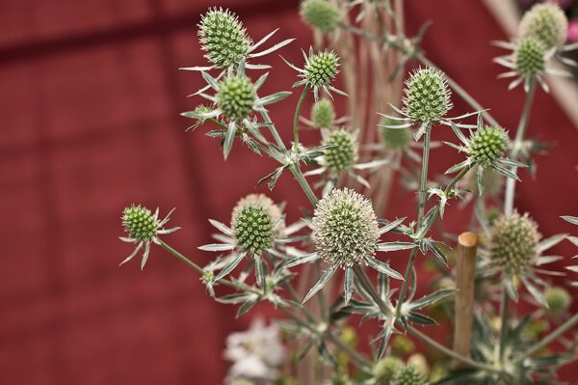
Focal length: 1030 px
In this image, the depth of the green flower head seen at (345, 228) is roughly 41.7 centimeters.
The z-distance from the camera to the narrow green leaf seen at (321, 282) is 40.7 centimeters.
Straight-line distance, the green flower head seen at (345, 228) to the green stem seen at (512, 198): 13.8 centimeters.
